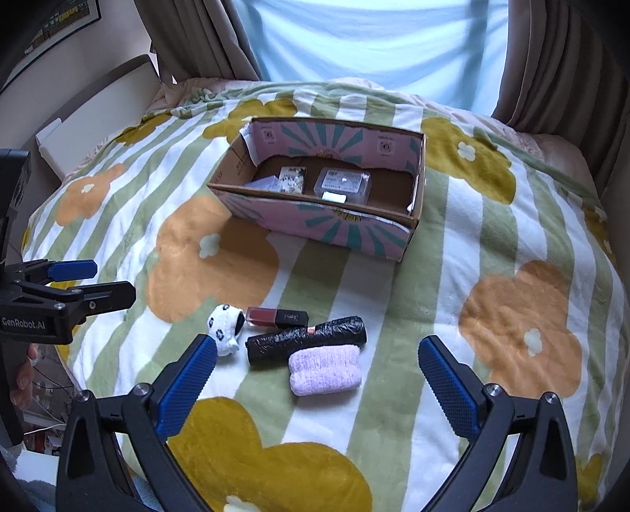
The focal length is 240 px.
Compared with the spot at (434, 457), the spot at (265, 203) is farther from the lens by 137 millimetres.
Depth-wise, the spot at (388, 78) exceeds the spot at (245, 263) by 357 millimetres.
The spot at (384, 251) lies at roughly 331 millimetres from the camera.
